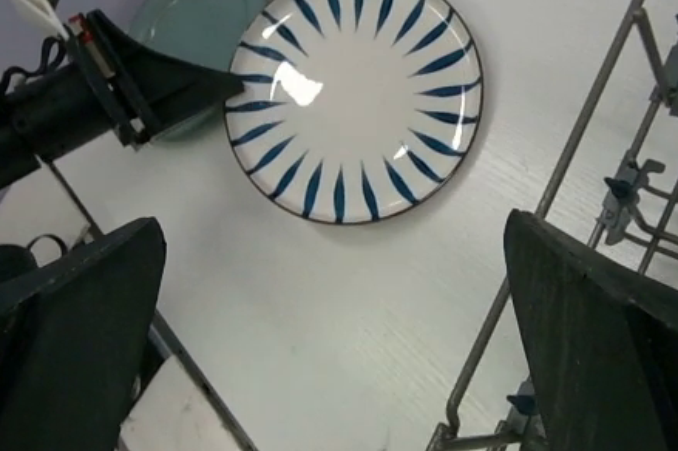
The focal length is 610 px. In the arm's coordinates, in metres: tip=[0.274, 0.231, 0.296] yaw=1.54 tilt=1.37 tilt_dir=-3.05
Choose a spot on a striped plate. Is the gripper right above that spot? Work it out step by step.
Striped plate: pixel (355, 93)
Spot straight below the gripper: (590, 353)
Offset right in the image ≈ -0.150 m
Offset up in the image ≈ 0.218 m
Image right, in the arm's axes = (cos(yaw), sin(yaw)) = (cos(1.54), sin(1.54)) = (0.031, 1.000)
Image up, in the arm's axes = (-sin(yaw), cos(yaw)) = (-1.000, 0.031)
Move = offset right × image right + offset up × image up = -0.150 × (0.031, 1.000) + 0.218 × (-1.000, 0.031) = (-0.223, -0.143) m
New position = tip + move = (0.274, 0.231) + (-0.223, -0.143) = (0.051, 0.088) m
Length of the move = √((-0.223)² + (-0.143)²) = 0.265 m
Lined up (within 0.02 m)? 0.265 ≥ 0.02, so no
